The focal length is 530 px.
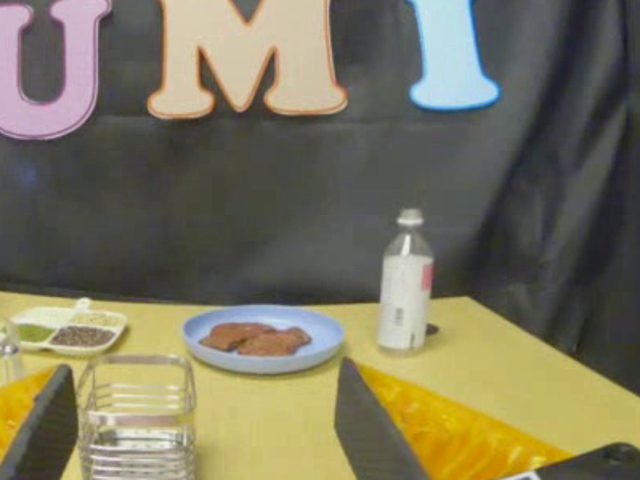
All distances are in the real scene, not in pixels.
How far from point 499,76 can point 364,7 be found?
0.29 meters

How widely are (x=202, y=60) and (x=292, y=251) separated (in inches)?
17.03

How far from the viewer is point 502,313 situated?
0.93 m

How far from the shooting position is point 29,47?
85.2cm

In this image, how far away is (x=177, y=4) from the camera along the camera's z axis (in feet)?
2.86

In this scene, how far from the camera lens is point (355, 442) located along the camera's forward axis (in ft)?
0.44

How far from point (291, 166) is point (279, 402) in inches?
21.60

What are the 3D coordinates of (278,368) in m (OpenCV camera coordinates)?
(-0.040, 0.158, 0.547)

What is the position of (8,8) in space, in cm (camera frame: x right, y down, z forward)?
(-62.2, -53.4, 83.3)

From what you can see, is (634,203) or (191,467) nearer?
(191,467)

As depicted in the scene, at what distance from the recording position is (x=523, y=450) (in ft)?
0.33

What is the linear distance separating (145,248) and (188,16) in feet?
1.67

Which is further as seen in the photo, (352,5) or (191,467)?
(352,5)

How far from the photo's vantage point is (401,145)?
912 millimetres

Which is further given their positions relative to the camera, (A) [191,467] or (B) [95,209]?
(B) [95,209]

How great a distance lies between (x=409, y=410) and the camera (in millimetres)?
125

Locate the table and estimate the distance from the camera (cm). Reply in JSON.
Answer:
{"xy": [616, 408], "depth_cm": 43.3}

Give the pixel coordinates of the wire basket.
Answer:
[137,429]

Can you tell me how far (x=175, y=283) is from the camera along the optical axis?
945 mm
